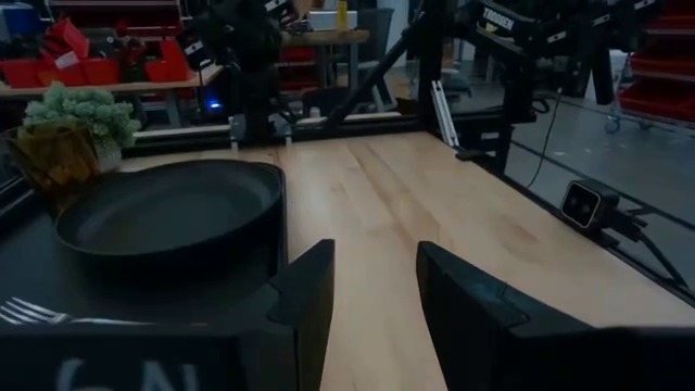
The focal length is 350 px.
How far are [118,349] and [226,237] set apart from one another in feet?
1.108

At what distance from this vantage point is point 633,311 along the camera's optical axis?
308 millimetres

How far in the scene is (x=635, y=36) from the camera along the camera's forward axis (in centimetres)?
60.4

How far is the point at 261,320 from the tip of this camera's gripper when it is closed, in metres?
0.056

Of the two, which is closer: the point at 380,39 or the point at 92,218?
the point at 92,218

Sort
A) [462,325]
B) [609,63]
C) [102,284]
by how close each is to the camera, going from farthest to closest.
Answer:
[609,63]
[102,284]
[462,325]

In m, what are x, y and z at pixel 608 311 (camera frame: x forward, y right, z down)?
(0.308, 0.228, 0.099)

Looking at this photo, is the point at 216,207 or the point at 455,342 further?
the point at 216,207

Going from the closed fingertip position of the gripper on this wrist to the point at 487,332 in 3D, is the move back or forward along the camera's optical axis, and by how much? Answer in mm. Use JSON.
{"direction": "back", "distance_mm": 44}

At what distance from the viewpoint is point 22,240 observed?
40.9 centimetres

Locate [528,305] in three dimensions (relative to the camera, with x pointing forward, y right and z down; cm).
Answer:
(6.5, 3.3, 2.0)

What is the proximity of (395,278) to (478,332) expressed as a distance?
282 millimetres

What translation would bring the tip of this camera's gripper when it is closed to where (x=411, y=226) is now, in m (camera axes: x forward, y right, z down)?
(0.325, 0.065, 0.015)

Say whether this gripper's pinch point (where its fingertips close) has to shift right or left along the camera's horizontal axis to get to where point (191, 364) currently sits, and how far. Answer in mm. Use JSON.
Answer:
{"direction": "left", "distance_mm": 26}

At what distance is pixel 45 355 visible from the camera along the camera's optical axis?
0.034m

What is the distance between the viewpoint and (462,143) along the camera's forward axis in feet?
2.698

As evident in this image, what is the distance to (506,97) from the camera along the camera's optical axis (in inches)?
33.64

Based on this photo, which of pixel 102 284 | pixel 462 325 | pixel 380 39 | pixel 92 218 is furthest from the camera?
pixel 380 39

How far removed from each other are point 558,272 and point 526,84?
61.2 centimetres

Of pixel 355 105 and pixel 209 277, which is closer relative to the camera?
pixel 209 277

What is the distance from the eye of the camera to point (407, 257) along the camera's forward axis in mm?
377

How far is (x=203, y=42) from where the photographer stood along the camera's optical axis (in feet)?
1.635

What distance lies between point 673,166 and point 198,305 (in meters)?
3.866

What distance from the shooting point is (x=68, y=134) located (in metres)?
0.470

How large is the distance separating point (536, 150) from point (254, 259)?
11.548ft

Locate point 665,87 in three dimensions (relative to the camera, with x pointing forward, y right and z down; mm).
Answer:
(3321, 3004, -1065)

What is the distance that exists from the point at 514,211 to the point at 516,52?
51.3 cm
